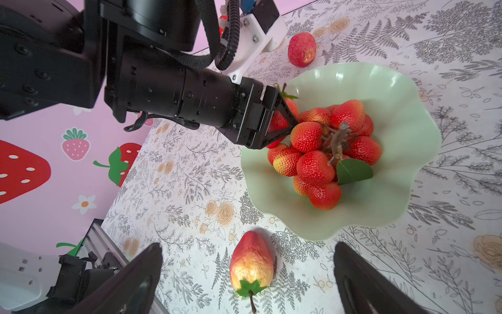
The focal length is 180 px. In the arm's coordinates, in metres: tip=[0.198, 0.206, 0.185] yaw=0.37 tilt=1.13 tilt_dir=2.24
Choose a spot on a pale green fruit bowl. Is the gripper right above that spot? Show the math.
Pale green fruit bowl: pixel (375, 200)
Going straight down, the gripper lands at: (322, 264)
Offset right in the image: about 0.076 m
Offset up in the image: about 0.053 m
Image right, in the arm's axes = (cos(yaw), sin(yaw)) = (cos(0.37), sin(0.37)) = (0.932, 0.362)
Image up, in the arm's axes = (-sin(yaw), cos(yaw)) = (-0.362, 0.932)
Move = offset right * image right + offset up * image up = 0.076 * (0.932, 0.362) + 0.053 * (-0.362, 0.932) = (0.052, 0.077) m
Target = tip + move = (0.198, 0.206) + (0.052, 0.077) = (0.250, 0.283) m
Distance to move = sqrt(0.052^2 + 0.077^2) = 0.093 m
Lined up (within 0.02 m)? 0.093 >= 0.02, so no
